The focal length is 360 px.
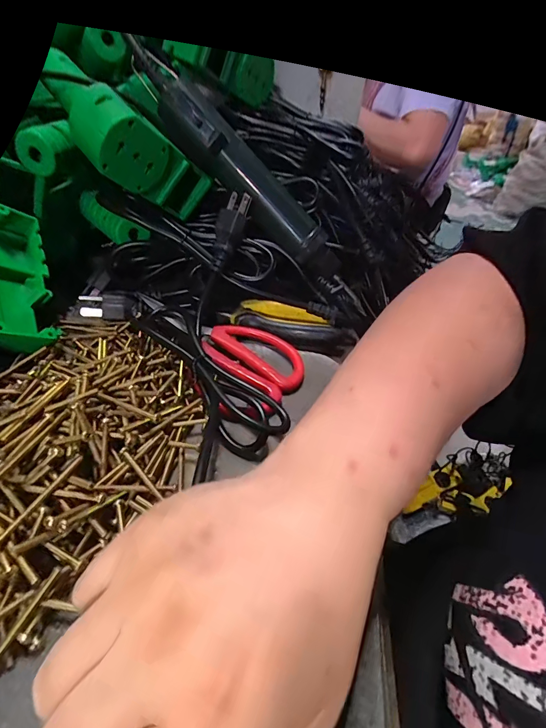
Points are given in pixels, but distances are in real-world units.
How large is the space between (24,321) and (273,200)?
0.774 ft

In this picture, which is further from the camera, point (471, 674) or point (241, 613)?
point (471, 674)

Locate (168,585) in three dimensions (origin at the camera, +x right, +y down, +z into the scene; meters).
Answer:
(-0.032, 0.068, 0.112)

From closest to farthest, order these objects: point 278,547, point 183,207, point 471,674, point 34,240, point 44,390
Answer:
1. point 278,547
2. point 471,674
3. point 44,390
4. point 34,240
5. point 183,207

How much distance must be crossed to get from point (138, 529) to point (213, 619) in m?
0.044

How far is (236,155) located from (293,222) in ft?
0.249

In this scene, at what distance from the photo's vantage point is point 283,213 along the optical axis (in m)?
0.337

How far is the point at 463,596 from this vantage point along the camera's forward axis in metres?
0.183

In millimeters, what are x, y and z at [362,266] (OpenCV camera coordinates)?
(95, -103, 383)

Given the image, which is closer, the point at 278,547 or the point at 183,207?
the point at 278,547

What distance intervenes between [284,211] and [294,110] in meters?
0.201

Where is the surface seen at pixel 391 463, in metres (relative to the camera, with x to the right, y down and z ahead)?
(0.047, 0.040, 0.145)

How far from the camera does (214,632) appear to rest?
0.101 meters

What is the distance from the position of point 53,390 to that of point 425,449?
216 millimetres

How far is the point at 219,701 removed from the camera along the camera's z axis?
9.2cm

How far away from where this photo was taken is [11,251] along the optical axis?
12.19 inches

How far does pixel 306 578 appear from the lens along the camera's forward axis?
11.4cm

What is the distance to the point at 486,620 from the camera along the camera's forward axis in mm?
162

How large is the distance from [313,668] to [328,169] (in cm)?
39.7

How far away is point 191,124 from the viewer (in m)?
0.301

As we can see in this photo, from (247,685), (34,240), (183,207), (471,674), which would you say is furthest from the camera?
(183,207)

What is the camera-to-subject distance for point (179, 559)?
0.118m
